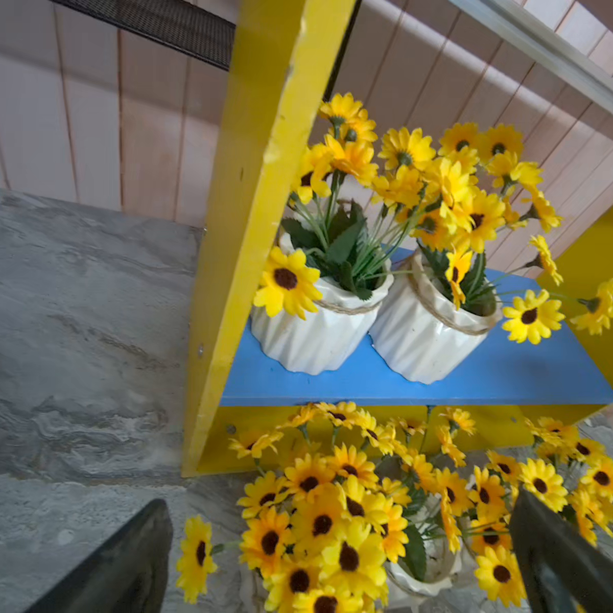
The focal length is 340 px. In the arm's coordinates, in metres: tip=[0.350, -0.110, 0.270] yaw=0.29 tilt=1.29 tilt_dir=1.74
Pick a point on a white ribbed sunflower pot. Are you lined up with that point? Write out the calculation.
White ribbed sunflower pot: pixel (313, 343)
Where the gripper would land if lowered straight down: below the picture
Offset right in the picture ≈ 0.012 m
Offset up in the picture ≈ 0.121 m
Picture right, in the arm's axes = (cos(yaw), sin(yaw)) = (cos(0.29), sin(0.29)) = (0.958, 0.286)
Picture up, in the arm's axes = (-sin(yaw), cos(yaw)) = (-0.286, 0.958)
Move = offset right · picture right + offset up · picture up = 0.012 · (0.958, 0.286) + 0.121 · (-0.286, 0.958) = (-0.023, 0.119) m
Goal = tip + move = (0.350, -0.110) + (-0.023, 0.119) = (0.327, 0.009) m
Distance to move = √((-0.023)² + 0.119²) = 0.121 m
Lined up (within 0.02 m)? 0.121 ≥ 0.02, so no
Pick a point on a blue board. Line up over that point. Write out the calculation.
Blue board: pixel (548, 373)
Where the gripper would land if lowered straight down: below the picture
Offset right in the picture ≈ 0.310 m
Offset up in the picture ≈ 0.205 m
Picture right, in the arm's axes = (cos(yaw), sin(yaw)) = (cos(0.29), sin(0.29)) = (0.958, 0.286)
Picture up, in the arm's axes = (-sin(yaw), cos(yaw)) = (-0.286, 0.958)
Move = offset right · picture right + offset up · picture up = 0.310 · (0.958, 0.286) + 0.205 · (-0.286, 0.958) = (0.238, 0.285) m
Goal = tip + move = (0.350, -0.110) + (0.238, 0.285) = (0.588, 0.175) m
Distance to move = √(0.238² + 0.285²) = 0.371 m
Already lined up (within 0.02 m)? 0.371 ≥ 0.02, so no
